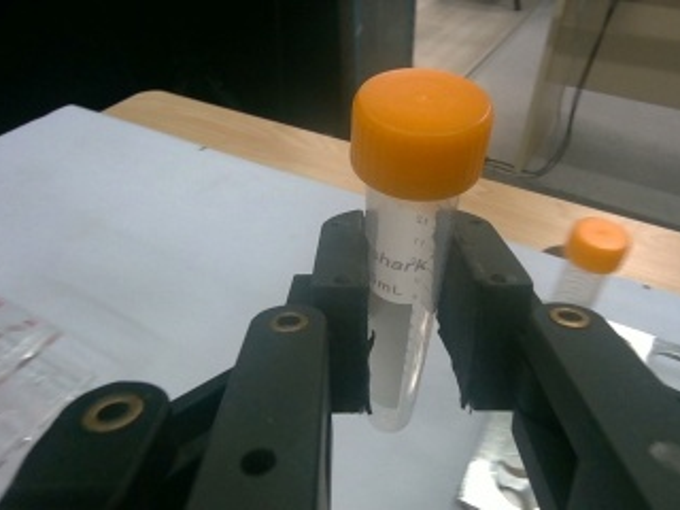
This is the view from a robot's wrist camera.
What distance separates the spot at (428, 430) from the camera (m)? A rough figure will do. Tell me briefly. About 0.24 metres.
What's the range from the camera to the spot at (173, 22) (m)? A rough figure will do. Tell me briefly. It's roughly 1.36 metres from the lens.
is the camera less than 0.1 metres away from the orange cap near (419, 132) yes
